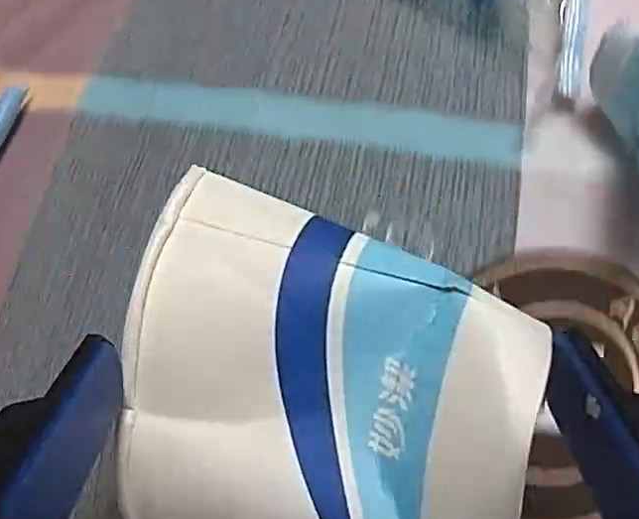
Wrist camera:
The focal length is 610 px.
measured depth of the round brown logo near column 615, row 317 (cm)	15.7
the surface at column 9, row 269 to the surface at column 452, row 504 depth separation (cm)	7.0
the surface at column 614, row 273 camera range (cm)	16.1
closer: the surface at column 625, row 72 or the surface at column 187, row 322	surface at column 187, row 322
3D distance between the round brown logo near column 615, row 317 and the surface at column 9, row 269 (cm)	18.7
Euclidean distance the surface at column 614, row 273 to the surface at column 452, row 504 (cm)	8.6
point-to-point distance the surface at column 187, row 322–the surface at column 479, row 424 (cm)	6.0
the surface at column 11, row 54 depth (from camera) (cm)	21.3
